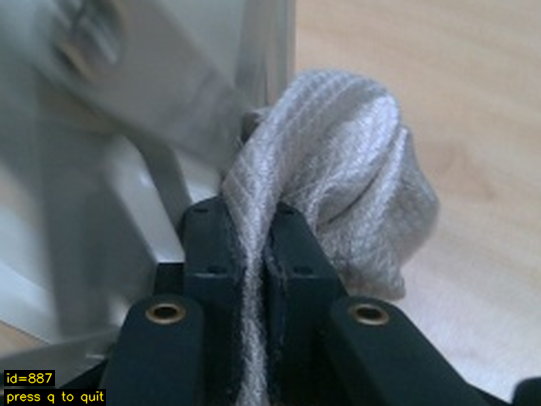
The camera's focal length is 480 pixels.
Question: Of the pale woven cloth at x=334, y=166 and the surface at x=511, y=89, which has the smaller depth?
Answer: the pale woven cloth at x=334, y=166

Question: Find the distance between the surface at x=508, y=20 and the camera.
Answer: 24.9 cm

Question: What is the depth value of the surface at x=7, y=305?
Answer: 18.2 cm

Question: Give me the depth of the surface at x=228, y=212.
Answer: 10.0 cm

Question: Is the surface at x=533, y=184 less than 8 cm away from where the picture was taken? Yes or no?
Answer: no

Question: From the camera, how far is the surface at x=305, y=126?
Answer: 10.8 cm

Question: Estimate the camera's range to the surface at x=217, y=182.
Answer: 11.1 cm

